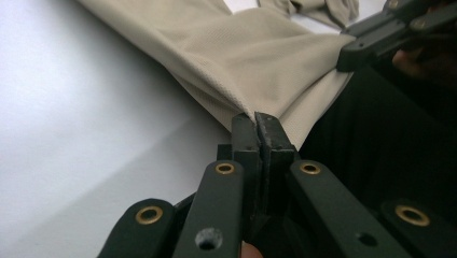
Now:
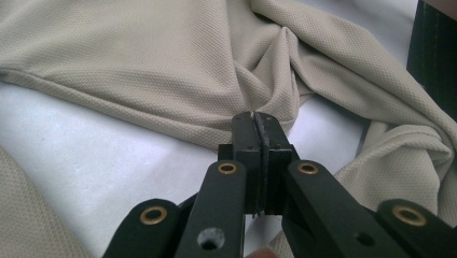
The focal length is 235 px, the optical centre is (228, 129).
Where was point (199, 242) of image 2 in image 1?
on the gripper
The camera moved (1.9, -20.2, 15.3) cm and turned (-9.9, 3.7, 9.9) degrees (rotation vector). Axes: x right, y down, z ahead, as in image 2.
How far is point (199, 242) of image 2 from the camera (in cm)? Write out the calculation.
Same point in image 1: it moves with the camera, so can't triangulate
Estimated depth ~ 4.8 cm
